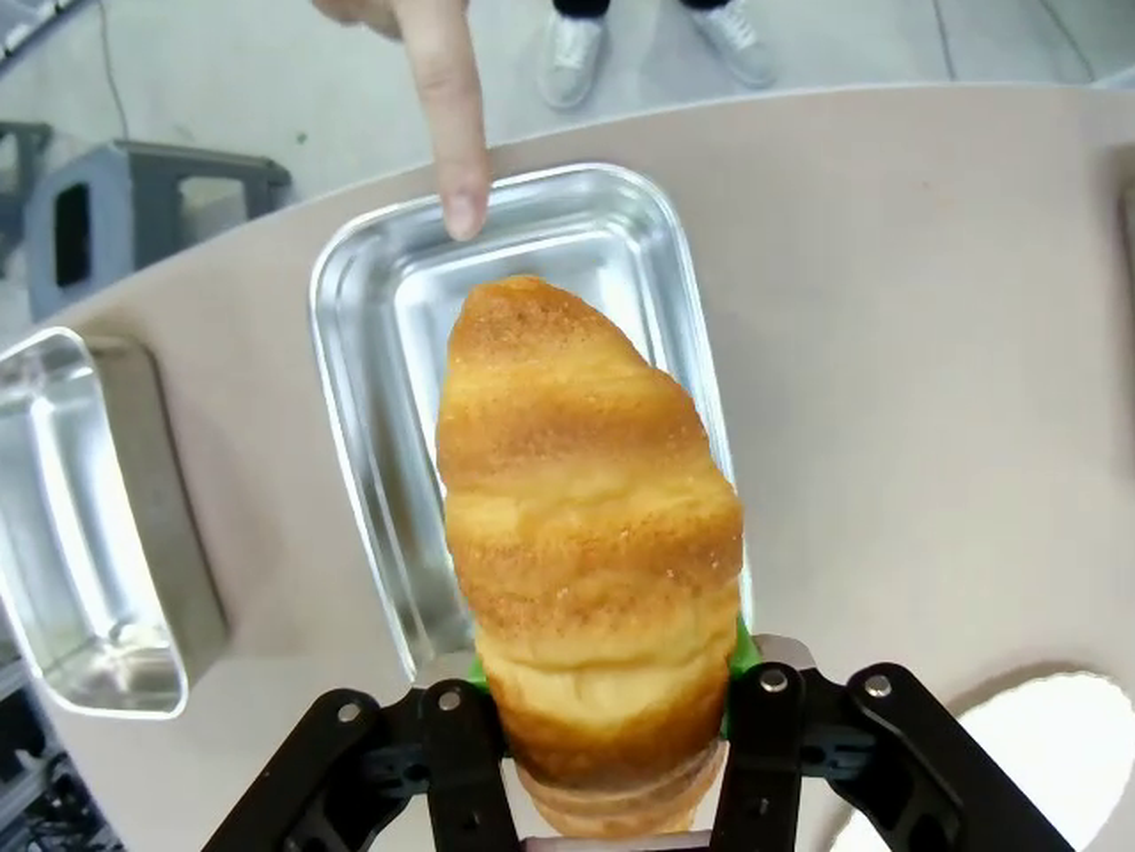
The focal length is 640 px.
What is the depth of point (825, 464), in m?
0.259
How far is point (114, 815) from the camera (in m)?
0.336
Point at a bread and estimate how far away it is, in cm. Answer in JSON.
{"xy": [586, 535], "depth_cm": 10.4}
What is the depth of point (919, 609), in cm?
26.6
